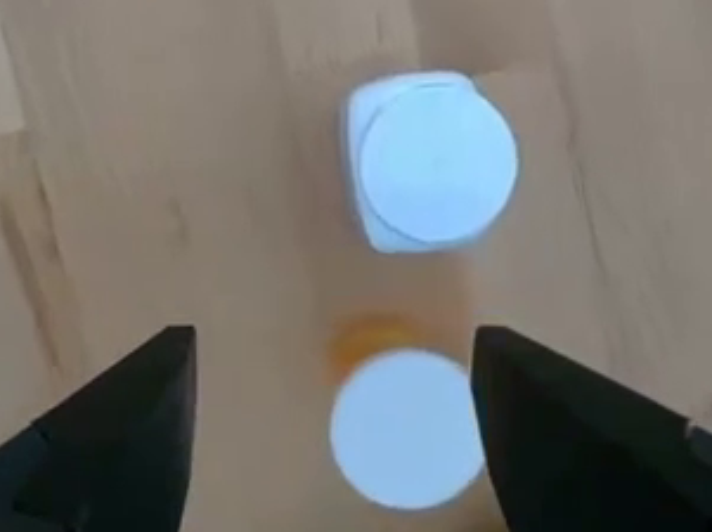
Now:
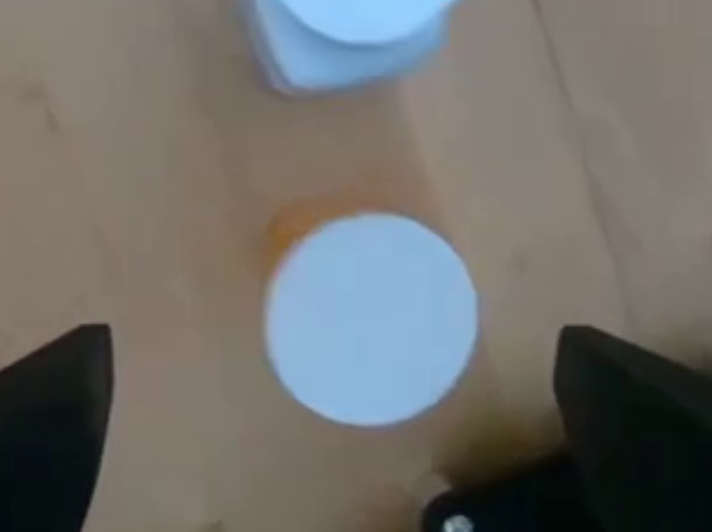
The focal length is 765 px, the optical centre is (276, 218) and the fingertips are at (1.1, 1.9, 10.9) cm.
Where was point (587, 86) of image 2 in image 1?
[618, 257]
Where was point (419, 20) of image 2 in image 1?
[468, 229]
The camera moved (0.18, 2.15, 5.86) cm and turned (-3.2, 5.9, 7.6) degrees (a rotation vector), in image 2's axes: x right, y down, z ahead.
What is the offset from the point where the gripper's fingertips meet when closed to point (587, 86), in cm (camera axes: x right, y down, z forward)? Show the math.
Match in image 1: (618, 257)
Lens distortion: small
Corrected for the turn = (618, 257) rotated by (3.2, -5.9, -7.6) degrees = (527, 175)
Shift in y = 175 - 86 = 89 px
Pixels from centre = 175 - 218 = -43 px
Depth = (focal length · move down - pixels from centre · move ahead) / shift = (765 · 2.15 - (-43) · 5.86) / 89 = (1644.75 - (-251.98)) / 89 = 1896.73 / 89 = 21.3 cm
Right of the camera = (x - centre x) · depth / focal length = (587 - 276) · 21.3 / 765 = 8.7 cm
Down from the camera = (y - centre y) · depth / focal length = (86 - 218) · 21.3 / 765 = -3.7 cm
Offset = (right, down, depth) - fingertips = (8.7, -3.7, 21.3) - (1.1, 1.9, 10.9) = (7.6, -5.6, 10.4) cm
Between the fingers? no
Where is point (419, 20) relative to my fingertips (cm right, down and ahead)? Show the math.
Match in image 1: (468, 229)
Lens distortion: small
Corrected for the turn = (468, 229) rotated by (3.2, -5.9, -7.6) degrees = (384, 167)
Shift in y = 167 - 20 = 147 px
Pixels from centre = 167 - 218 = -51 px
Depth = (focal length · move down - pixels from centre · move ahead) / shift = (765 · 2.15 - (-51) · 5.86) / 147 = (1644.75 - (-298.86)) / 147 = 1943.61 / 147 = 13.2 cm
Right of the camera = (x - centre x) · depth / focal length = (419 - 276) · 13.2 / 765 = 2.5 cm
Down from the camera = (y - centre y) · depth / focal length = (20 - 218) · 13.2 / 765 = -3.4 cm
Offset = (right, down, depth) - fingertips = (2.5, -3.4, 13.2) - (1.1, 1.9, 10.9) = (1.4, -5.3, 2.3) cm
Between the fingers? no
